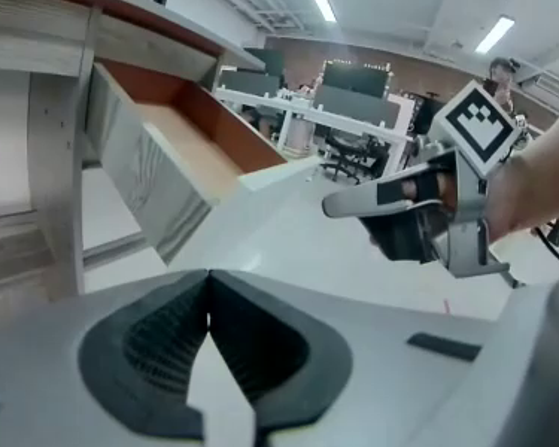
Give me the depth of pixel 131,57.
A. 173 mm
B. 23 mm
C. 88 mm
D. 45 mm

A. 173 mm

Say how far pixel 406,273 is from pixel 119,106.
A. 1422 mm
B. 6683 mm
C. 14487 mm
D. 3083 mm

A. 1422 mm

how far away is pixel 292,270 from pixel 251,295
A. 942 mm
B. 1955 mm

A. 942 mm

